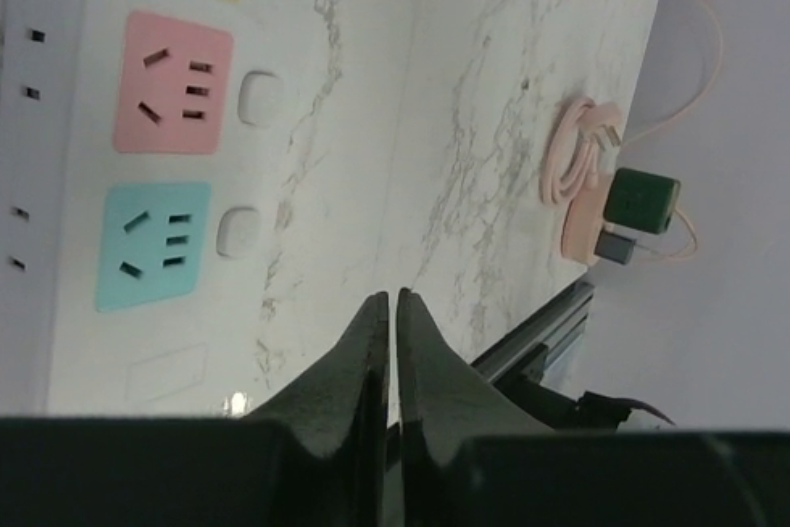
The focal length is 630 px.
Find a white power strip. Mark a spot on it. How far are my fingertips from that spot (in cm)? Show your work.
Where the fingertips would meet: pixel (390, 304), depth ≈ 14.9 cm
White power strip: pixel (174, 355), depth ≈ 18.9 cm
Forward = object depth - fingertip depth = 18.9 - 14.9 = 4.0 cm
Right of the fingertips ≈ -6.5 cm
Down from the fingertips ≈ 2.1 cm
Distance = √(forward² + right² + down²) = √(4.0² + (-6.5)² + 2.1²) = 7.9 cm
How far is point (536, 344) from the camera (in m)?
0.681
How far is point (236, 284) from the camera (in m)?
0.202
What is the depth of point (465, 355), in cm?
50.3
